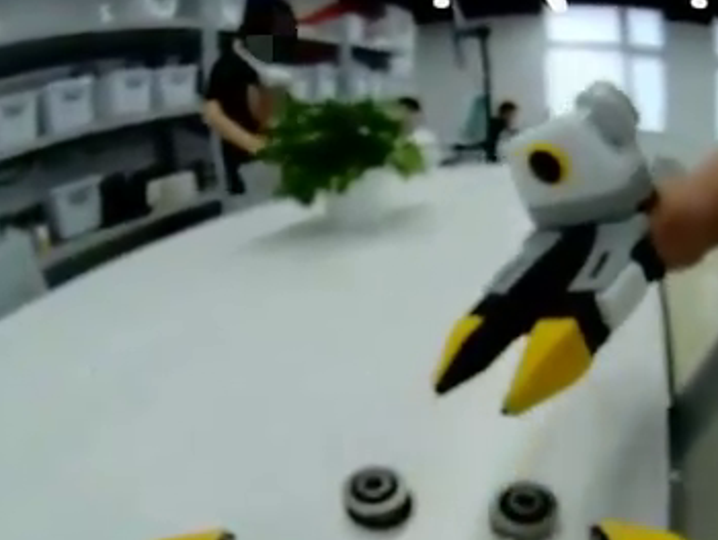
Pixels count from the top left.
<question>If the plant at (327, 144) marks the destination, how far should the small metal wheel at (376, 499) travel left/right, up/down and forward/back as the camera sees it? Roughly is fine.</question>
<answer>135 mm left, 469 mm up, 546 mm forward</answer>
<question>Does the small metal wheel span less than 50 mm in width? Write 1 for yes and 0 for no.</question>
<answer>1</answer>
